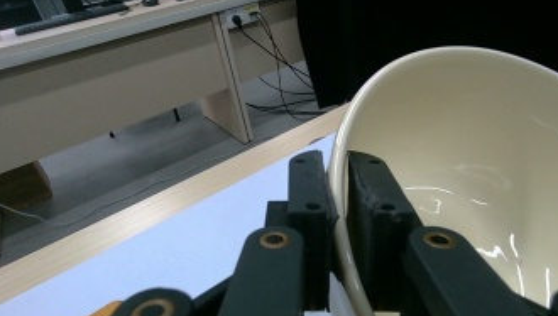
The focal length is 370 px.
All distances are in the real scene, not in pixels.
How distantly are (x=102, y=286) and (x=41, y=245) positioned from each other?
1.443 meters

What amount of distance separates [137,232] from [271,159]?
0.209m

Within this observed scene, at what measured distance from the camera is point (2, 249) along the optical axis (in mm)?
1604

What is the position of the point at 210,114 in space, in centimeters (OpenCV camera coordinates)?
(-41.6, -27.1, 229.3)

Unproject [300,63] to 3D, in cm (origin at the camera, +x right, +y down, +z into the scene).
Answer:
(12.2, -52.8, 204.1)

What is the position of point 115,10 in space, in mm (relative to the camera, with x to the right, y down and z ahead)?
(-700, -635, 1620)

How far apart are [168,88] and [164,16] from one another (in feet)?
1.015

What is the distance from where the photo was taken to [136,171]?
6.434 ft

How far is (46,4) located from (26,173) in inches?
124.42

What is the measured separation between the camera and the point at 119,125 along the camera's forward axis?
160.8 centimetres

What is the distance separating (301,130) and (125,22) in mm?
1135

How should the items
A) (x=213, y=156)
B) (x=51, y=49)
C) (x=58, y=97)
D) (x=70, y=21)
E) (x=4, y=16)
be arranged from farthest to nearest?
(x=4, y=16)
(x=213, y=156)
(x=70, y=21)
(x=58, y=97)
(x=51, y=49)

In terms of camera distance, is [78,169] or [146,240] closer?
[146,240]

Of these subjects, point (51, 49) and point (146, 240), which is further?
point (51, 49)

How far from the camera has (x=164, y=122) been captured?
242.1cm

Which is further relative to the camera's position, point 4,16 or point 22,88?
point 4,16

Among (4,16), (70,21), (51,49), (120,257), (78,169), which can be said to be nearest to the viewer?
(120,257)

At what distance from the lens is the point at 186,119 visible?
7.923 feet

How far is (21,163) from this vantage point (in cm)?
146.3

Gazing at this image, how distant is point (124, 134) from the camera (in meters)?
2.382

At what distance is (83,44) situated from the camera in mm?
1388

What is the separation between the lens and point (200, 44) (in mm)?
1650

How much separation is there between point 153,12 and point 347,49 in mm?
821
